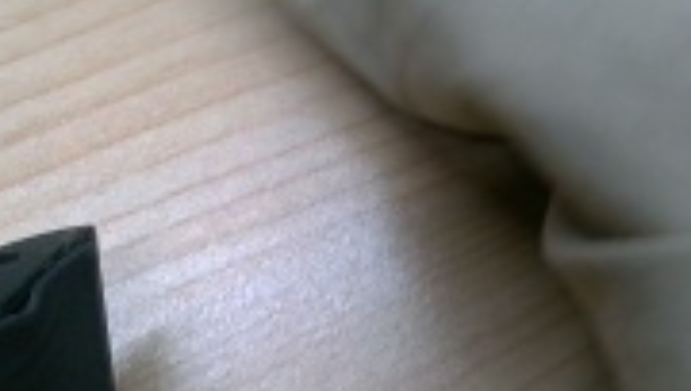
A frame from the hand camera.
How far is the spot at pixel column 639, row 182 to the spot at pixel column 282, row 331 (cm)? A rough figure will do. approx 5 centimetres
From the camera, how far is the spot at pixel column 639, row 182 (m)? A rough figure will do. Roughly 0.09 metres.
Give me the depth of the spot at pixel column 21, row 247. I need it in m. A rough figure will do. Close to 0.08 metres.
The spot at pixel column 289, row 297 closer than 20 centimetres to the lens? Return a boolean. true
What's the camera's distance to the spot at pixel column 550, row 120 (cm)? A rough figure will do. It's about 10 centimetres away.
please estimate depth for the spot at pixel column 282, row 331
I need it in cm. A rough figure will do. The depth is 11 centimetres.
